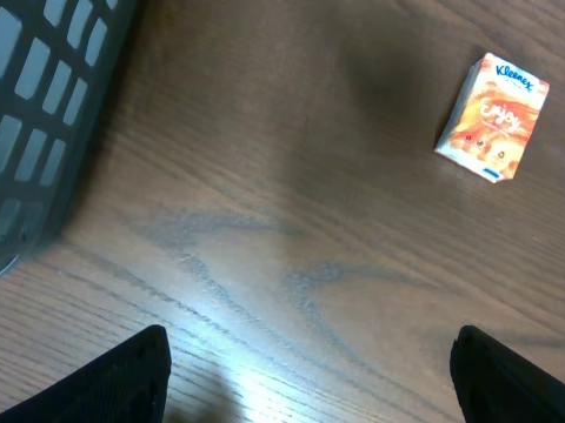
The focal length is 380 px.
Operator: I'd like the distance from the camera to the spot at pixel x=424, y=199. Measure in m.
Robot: Maybe 0.267 m.
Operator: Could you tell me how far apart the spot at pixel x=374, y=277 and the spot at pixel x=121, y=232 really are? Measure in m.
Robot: I'd say 0.176 m.
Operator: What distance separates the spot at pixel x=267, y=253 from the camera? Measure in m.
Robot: 0.264 m or so.
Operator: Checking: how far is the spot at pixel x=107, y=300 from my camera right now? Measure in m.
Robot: 0.262 m.
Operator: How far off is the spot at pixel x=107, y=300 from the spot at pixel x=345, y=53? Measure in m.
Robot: The distance is about 0.239 m.
